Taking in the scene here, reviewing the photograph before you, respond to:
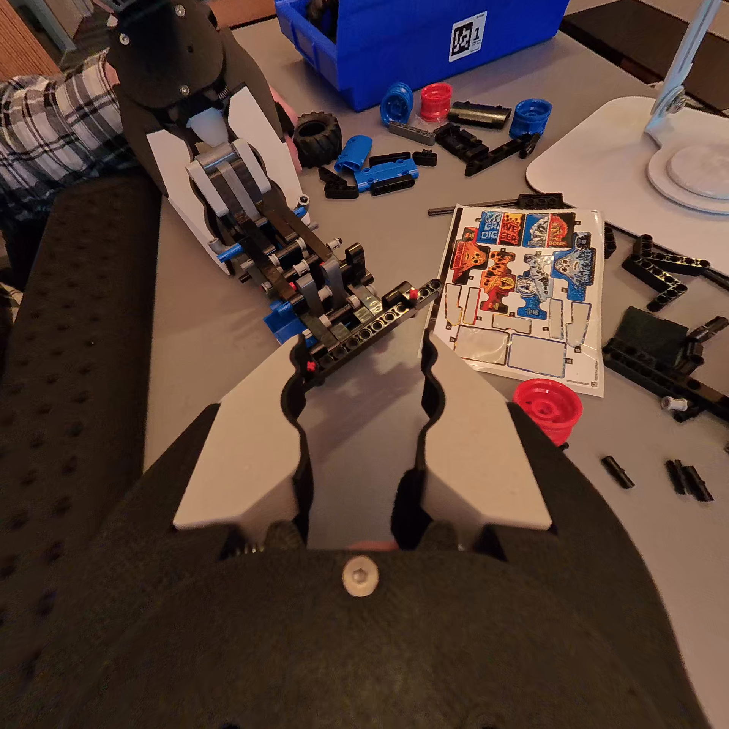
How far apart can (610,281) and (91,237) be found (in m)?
0.41

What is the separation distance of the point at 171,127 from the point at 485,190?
249mm

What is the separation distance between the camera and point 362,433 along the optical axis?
182 millimetres

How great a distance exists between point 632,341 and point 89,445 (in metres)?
0.33

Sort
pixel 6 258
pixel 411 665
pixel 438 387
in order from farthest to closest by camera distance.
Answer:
pixel 6 258
pixel 438 387
pixel 411 665

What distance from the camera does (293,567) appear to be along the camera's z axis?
50 millimetres

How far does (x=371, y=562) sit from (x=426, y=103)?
15.59 inches

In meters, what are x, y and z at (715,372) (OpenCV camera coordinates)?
(0.199, 0.004, 0.173)

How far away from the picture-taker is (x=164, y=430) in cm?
19.8

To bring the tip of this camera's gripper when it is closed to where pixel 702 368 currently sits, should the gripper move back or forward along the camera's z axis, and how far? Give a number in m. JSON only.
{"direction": "forward", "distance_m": 0.023}

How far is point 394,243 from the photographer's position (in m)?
0.25

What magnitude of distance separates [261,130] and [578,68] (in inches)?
14.17

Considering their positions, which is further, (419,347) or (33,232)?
(33,232)

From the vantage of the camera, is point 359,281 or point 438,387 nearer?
point 438,387

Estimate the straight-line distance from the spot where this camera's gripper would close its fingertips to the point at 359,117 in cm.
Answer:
31.9

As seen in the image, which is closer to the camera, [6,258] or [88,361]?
[88,361]

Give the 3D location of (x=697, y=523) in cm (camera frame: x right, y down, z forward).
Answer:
(15.7, 7.5, 14.4)

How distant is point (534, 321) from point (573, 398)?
0.217 feet

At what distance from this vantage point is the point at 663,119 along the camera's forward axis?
261mm

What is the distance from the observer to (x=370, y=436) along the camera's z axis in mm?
181

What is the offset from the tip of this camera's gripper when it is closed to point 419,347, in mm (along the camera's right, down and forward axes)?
(36, 3, 50)

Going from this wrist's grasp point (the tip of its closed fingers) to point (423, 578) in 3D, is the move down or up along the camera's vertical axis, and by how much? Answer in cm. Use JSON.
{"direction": "down", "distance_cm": 4.9}

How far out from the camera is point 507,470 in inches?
2.81

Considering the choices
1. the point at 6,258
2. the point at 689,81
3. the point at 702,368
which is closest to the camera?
the point at 702,368

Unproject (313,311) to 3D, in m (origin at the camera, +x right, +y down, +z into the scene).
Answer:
(-0.027, -0.028, 0.163)

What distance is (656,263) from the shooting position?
205 millimetres

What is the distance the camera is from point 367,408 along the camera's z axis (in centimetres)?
18.9
